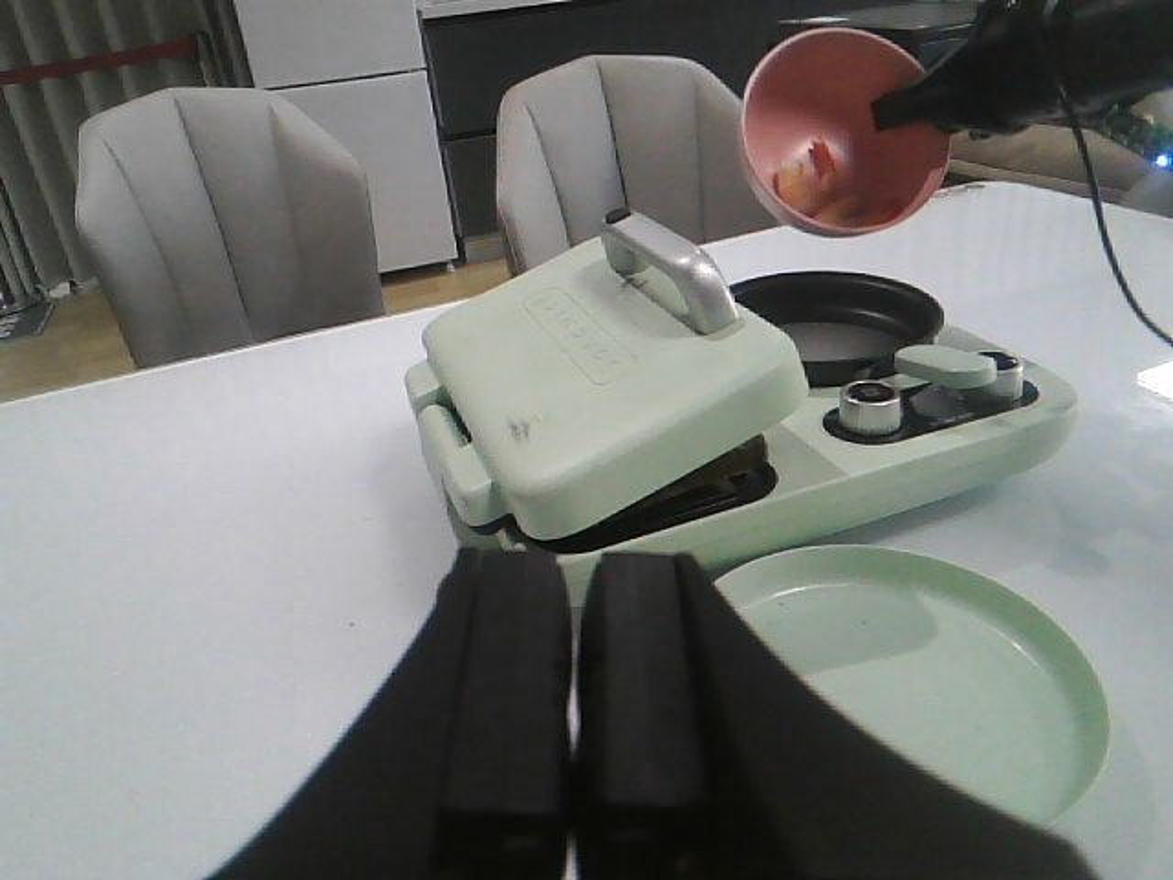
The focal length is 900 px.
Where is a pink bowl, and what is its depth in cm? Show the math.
Location: (812, 90)
Endpoints: (741, 132), (944, 132)
Size in pixels = 944 - 741 = 203 px
Real size ≈ 12.1 cm
Depth = focal length × real size / size in pixels = 900 × 12.1 / 203 = 53.6 cm
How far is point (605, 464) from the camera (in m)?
0.422
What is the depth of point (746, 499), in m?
0.462
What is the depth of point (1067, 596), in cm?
46.1
